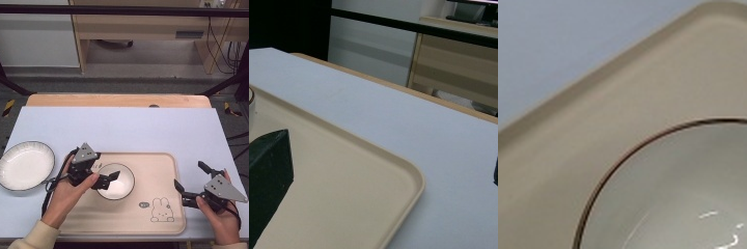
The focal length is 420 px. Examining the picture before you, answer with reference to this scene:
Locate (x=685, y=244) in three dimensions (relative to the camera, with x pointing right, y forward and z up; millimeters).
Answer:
(28, 186, -53)

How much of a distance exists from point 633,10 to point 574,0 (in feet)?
0.141

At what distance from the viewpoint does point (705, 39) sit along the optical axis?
288mm

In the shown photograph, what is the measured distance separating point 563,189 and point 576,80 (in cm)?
6.4

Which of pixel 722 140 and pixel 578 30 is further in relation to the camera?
pixel 578 30

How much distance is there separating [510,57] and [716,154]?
15.5cm

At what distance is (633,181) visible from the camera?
0.146 meters

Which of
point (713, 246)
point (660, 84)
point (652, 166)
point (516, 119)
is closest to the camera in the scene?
point (652, 166)

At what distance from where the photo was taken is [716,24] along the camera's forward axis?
0.302m

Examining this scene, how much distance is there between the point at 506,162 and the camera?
0.681 ft

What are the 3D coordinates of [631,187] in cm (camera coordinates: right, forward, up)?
(0.3, 14.7, -2.2)

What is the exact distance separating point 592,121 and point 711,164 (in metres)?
0.088

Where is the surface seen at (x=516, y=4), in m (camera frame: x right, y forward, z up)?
(-0.074, 0.294, 0.084)

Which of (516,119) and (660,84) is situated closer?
(516,119)

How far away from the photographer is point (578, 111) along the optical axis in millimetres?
234

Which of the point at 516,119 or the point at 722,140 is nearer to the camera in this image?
the point at 722,140

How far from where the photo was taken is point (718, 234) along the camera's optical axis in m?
0.179

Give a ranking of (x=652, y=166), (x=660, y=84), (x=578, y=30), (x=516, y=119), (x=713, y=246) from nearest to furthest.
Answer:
(x=652, y=166)
(x=713, y=246)
(x=516, y=119)
(x=660, y=84)
(x=578, y=30)

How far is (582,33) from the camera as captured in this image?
0.280m

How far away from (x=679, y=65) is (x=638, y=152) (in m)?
0.138

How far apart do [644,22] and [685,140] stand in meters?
0.164

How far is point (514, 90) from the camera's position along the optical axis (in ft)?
0.792

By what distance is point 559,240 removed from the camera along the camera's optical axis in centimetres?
18.5
